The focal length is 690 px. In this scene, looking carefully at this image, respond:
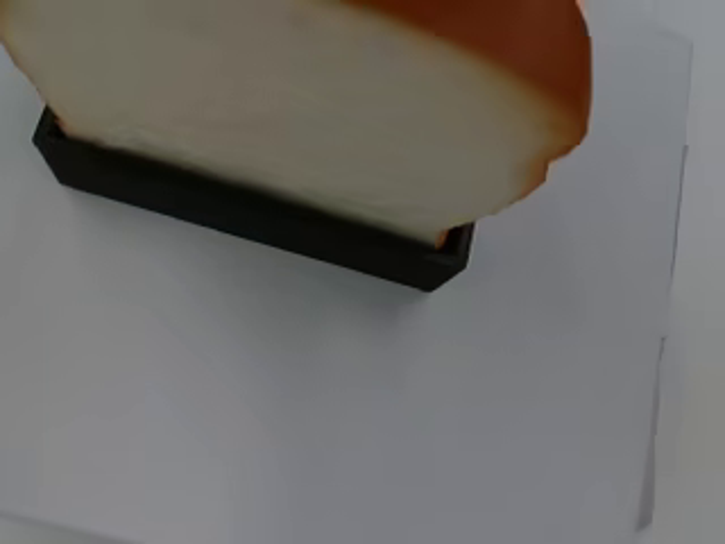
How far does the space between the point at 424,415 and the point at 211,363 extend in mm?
68

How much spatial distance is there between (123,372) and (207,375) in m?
0.02

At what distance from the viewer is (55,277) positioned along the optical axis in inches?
8.12

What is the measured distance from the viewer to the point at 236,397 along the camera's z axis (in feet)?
0.68

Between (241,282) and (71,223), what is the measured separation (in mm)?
54

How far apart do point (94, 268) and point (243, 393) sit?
59 mm

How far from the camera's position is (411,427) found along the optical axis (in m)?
0.21

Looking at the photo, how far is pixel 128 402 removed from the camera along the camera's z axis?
202 mm

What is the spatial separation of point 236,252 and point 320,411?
5.6 centimetres

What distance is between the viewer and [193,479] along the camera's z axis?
0.657ft

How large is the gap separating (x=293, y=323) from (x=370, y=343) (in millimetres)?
25

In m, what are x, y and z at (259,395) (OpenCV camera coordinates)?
(-0.032, 0.038, 0.209)

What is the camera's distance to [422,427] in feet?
0.71

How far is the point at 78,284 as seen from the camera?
8.15 inches

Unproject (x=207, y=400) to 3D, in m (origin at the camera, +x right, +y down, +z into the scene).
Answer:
(-0.047, 0.038, 0.206)

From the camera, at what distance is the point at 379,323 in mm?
221

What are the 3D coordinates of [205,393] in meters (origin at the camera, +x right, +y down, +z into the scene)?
(-0.048, 0.036, 0.207)

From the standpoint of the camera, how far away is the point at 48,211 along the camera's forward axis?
21.0 cm
